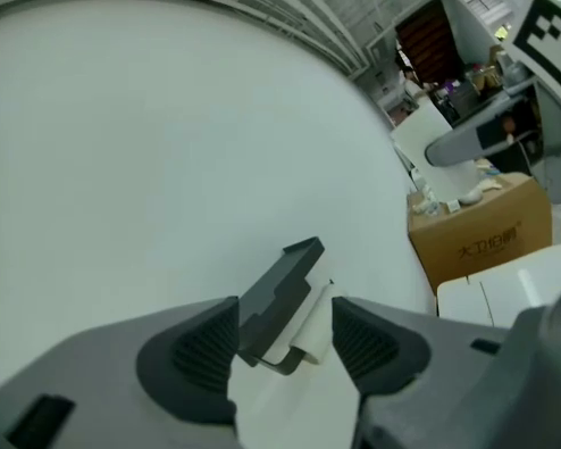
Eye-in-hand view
Q: Camera distance of the point at <312, 144>?
a. 281 millimeters
b. 509 millimeters
A: b
Q: Compare the depth of the point at <237, 226> and the point at <153, 219>. Which is farther?
a. the point at <153, 219>
b. the point at <237, 226>
A: b
Q: Give me the direct distance from the point at <159, 279> to the point at <391, 169>.
a. 1489 millimeters
b. 760 millimeters
A: a
Q: Estimate depth: the point at <391, 169>.
a. 2272 millimeters
b. 1153 millimeters
A: b
Q: please estimate depth for the point at <141, 158>
a. 211 millimeters
b. 114 millimeters
c. 62 millimeters
A: a
Q: Would the point at <226, 337> be more than 30 millimeters from the camera in this shot?
a. No
b. Yes
A: b
